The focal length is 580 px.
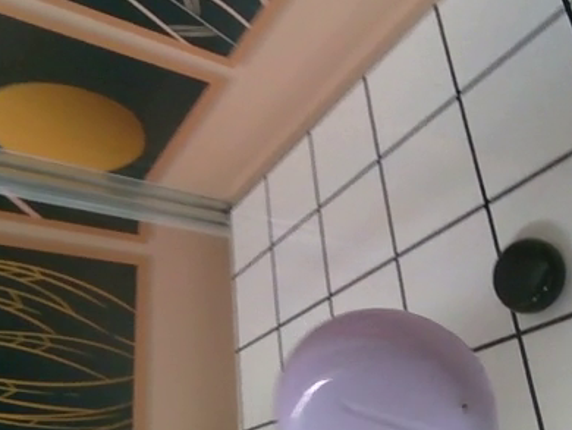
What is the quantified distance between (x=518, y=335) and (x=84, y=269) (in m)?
0.55

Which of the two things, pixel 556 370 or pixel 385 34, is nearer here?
pixel 556 370

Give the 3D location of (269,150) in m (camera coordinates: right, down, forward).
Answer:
(-0.021, -0.080, 0.749)

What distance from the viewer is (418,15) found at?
0.54 m

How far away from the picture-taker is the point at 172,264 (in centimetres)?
80.7

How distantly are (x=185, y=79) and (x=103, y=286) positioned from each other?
0.29 m

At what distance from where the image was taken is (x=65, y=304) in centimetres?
70.7

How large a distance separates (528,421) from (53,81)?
55.3 centimetres

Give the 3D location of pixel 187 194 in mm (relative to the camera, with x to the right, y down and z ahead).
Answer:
(-141, -28, 835)

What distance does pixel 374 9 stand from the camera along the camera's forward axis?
1.871 ft

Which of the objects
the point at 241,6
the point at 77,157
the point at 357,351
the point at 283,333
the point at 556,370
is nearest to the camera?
the point at 357,351

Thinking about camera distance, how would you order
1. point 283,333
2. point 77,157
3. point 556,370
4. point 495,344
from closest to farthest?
point 556,370, point 495,344, point 283,333, point 77,157

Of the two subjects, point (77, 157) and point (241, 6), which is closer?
point (241, 6)

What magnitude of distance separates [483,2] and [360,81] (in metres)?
0.15

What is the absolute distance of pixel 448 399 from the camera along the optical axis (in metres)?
0.11

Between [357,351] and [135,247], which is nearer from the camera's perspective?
[357,351]

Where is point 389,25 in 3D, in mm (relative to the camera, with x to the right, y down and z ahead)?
(100, -182, 579)

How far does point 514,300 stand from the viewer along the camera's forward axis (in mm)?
365

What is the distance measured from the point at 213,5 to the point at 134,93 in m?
0.15

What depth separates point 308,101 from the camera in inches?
26.53

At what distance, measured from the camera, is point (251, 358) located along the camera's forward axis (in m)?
0.68

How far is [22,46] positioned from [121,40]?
0.09m

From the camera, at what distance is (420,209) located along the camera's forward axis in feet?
1.59
